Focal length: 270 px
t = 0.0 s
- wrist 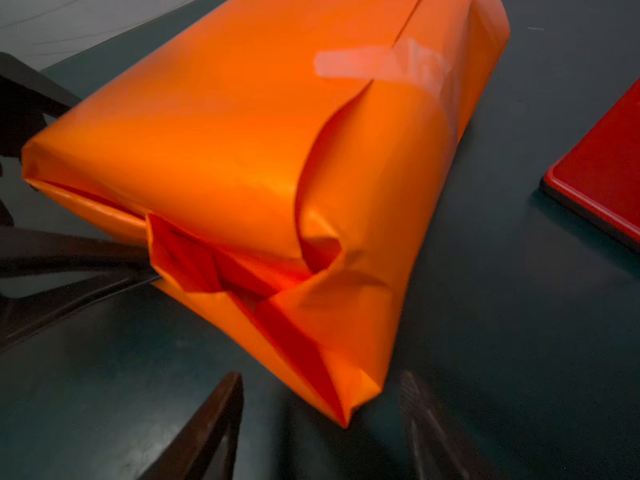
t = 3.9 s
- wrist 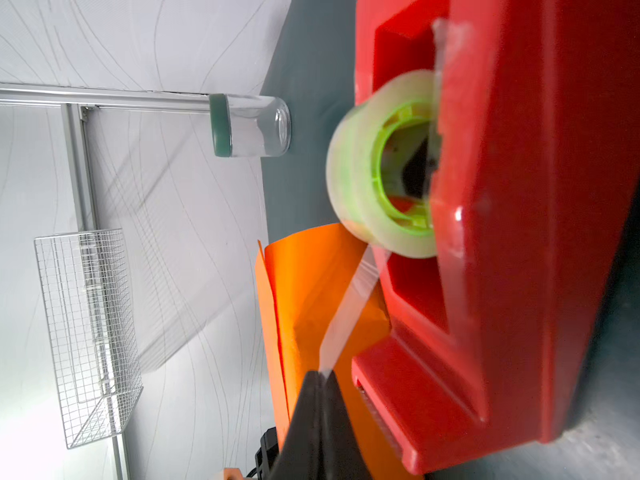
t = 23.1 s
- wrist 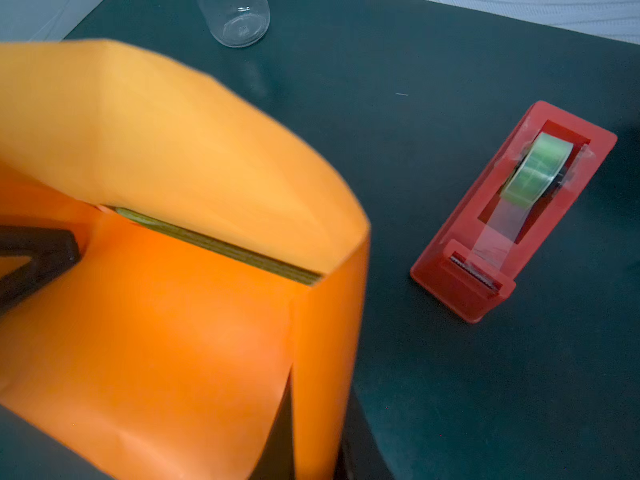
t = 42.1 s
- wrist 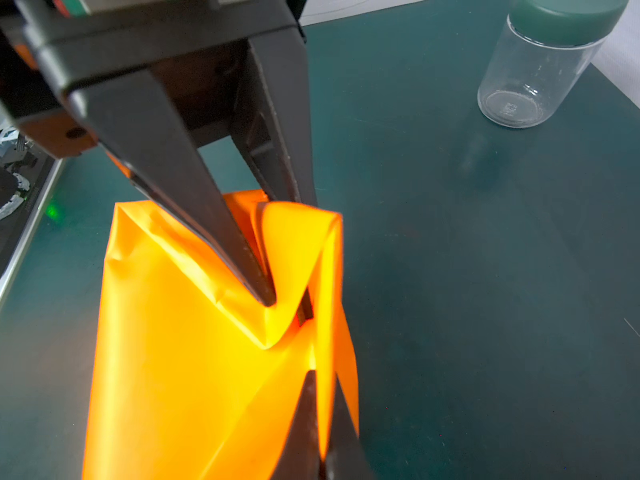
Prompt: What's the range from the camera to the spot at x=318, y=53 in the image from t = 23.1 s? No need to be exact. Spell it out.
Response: Three hundred thirty-eight millimetres.

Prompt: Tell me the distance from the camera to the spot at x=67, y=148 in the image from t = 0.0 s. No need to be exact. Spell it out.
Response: Ninety-one millimetres.

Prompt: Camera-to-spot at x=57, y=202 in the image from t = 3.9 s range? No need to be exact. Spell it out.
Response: Five hundred seventy-seven millimetres.

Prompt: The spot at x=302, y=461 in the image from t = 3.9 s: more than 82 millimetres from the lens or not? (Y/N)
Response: N.

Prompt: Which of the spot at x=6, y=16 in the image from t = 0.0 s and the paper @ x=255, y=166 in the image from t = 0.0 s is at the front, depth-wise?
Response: The paper @ x=255, y=166 in the image from t = 0.0 s.

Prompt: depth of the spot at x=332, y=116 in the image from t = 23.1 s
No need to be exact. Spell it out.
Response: Three hundred two millimetres.

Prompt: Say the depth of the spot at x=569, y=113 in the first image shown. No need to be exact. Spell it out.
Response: One hundred eighty millimetres.

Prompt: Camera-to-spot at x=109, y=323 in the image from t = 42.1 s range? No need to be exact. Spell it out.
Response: One hundred twenty-four millimetres.

